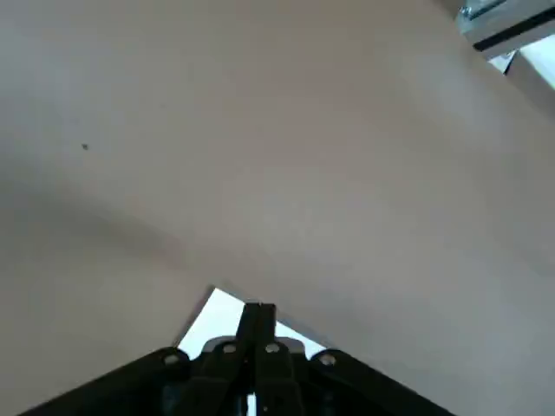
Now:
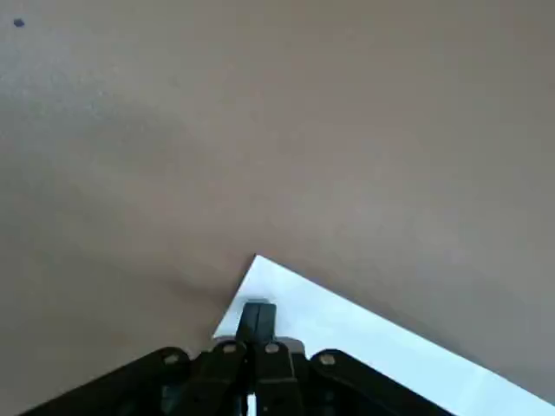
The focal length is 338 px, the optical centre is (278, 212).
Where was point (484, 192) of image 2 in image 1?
[357, 252]
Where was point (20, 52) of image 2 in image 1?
[86, 161]
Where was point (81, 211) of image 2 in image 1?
[113, 255]
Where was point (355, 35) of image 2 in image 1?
[285, 158]
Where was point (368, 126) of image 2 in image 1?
[289, 211]
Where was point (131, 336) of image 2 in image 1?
[136, 330]
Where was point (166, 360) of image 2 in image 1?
on the gripper
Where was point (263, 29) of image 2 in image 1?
[230, 152]
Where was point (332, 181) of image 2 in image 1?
[265, 243]
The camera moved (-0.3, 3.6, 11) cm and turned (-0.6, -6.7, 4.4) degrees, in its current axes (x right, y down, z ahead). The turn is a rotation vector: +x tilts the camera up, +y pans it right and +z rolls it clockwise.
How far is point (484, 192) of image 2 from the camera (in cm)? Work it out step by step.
Match in image 1: (357, 252)
Lens distortion: small
Corrected for the turn = (357, 252) rotated by (0.6, 6.7, -4.4) degrees = (403, 242)
Parallax in x = 403 - 484 = -81 px
Pixels from centre = 403 - 278 = 125 px
Depth = (focal length * move right - pixels from centre * move ahead) / parallax = (338 * (-0.3) - 125 * 11) / (-81) = (-101.4 - 1375) / (-81) = -1476.4 / (-81) = 18.2 cm
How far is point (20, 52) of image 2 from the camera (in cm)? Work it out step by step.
Match in image 1: (86, 161)
Lens distortion: small
Corrected for the turn = (86, 161) rotated by (0.6, 6.7, -4.4) degrees = (132, 173)
Parallax in y = 173 - 52 = 121 px
Pixels from centre = 173 - 212 = -39 px
Depth = (focal length * move down - pixels from centre * move ahead) / parallax = (338 * 3.6 - (-39) * 11) / 121 = (1216.8 - (-429)) / 121 = 1645.8 / 121 = 13.6 cm
